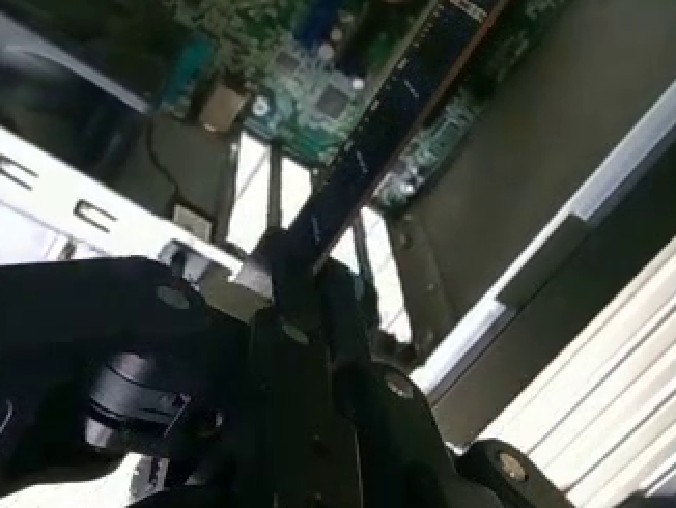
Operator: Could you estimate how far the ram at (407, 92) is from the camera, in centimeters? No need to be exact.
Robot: about 15 cm
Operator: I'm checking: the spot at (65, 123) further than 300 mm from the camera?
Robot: no
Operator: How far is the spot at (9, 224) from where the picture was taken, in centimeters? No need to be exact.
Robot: about 38 cm
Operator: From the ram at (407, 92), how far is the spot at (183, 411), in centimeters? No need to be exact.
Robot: about 7 cm
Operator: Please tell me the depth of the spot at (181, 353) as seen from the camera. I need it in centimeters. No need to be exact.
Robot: about 10 cm
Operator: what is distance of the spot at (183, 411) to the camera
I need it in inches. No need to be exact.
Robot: about 4 in
